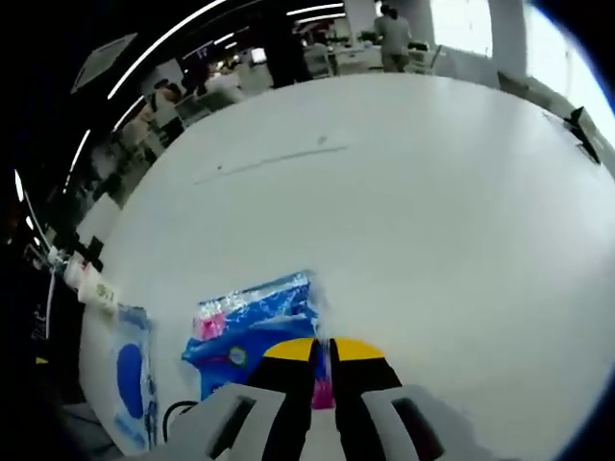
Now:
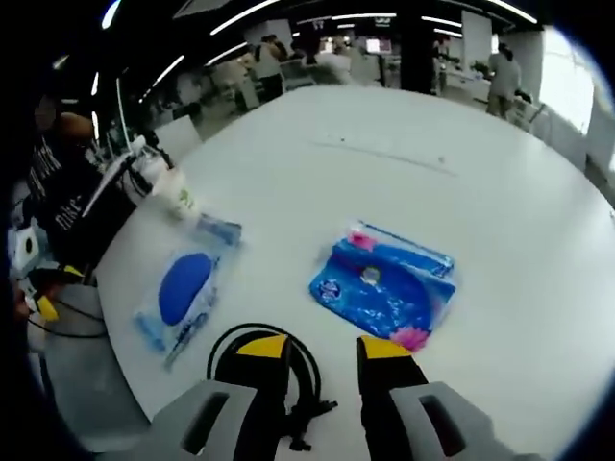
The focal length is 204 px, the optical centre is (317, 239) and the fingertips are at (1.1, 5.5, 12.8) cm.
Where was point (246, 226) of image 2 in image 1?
[152, 303]
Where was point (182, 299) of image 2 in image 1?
[133, 392]
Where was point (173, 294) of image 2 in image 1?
[127, 389]
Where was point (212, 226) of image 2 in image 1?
[127, 314]
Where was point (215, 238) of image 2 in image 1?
[132, 326]
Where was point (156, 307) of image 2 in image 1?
[123, 405]
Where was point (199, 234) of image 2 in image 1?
[122, 326]
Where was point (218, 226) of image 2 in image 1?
[130, 312]
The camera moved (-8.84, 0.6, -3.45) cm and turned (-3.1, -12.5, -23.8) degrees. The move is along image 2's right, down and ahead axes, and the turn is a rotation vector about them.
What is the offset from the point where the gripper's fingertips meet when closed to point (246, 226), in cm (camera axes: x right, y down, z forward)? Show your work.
Same point in image 1: (152, 303)
Lens distortion: too large to triangulate
Estimated depth: about 28.2 cm
Right of the camera: about -10.4 cm
Down from the camera: about -1.9 cm
Offset = (right, down, depth) - fingertips = (-10.4, -1.9, 28.2) - (1.1, 5.5, 12.8) = (-11.5, -7.4, 15.4) cm
Is that point where the fingertips would close? no
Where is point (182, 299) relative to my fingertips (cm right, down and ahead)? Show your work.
Same point in image 1: (133, 392)
Lens distortion: too large to triangulate
Estimated depth: about 21.5 cm
Right of the camera: about -17.7 cm
Down from the camera: about 7.8 cm
Offset = (right, down, depth) - fingertips = (-17.7, 7.8, 21.5) - (1.1, 5.5, 12.8) = (-18.8, 2.3, 8.7) cm
Is that point where the fingertips would close? no
